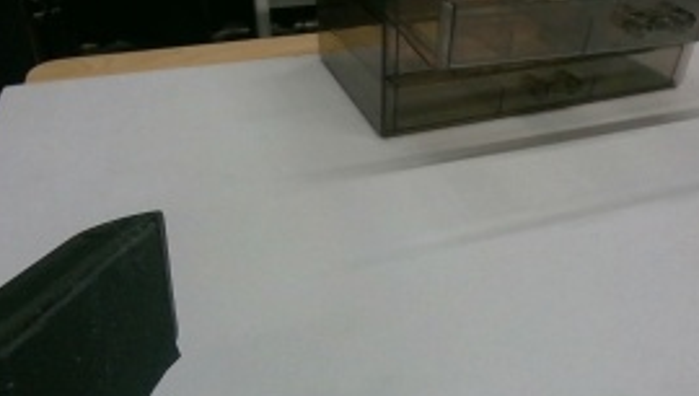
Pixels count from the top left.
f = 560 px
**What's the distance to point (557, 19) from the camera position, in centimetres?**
25.1 cm

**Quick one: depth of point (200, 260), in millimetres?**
259 mm

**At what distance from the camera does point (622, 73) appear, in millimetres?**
372 mm

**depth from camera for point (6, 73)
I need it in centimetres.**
141.2 cm

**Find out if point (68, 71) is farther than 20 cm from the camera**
yep

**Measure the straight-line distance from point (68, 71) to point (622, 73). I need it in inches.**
16.8 in

